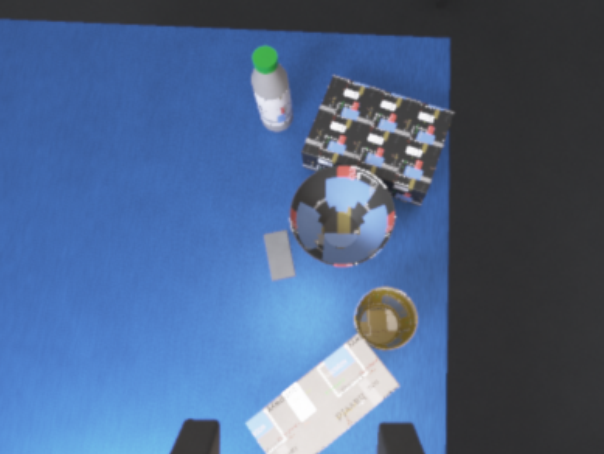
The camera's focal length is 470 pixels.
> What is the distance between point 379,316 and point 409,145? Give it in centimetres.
About 23 centimetres.
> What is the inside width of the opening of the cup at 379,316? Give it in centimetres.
About 7 centimetres.
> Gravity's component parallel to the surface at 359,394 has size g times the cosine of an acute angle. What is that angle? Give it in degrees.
About 90 degrees.
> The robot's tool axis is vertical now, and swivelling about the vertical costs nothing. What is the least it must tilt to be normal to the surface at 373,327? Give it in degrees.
About 0 degrees.
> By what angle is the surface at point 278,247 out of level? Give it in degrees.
About 0 degrees.
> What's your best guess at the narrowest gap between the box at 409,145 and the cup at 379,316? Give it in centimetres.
About 14 centimetres.
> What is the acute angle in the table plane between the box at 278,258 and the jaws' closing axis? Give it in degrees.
About 78 degrees.
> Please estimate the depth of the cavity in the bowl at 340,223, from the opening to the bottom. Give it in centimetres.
About 7 centimetres.
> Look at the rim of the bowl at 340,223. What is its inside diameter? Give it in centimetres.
About 13 centimetres.
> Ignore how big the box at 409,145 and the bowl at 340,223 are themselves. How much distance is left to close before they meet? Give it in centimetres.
About 1 centimetre.
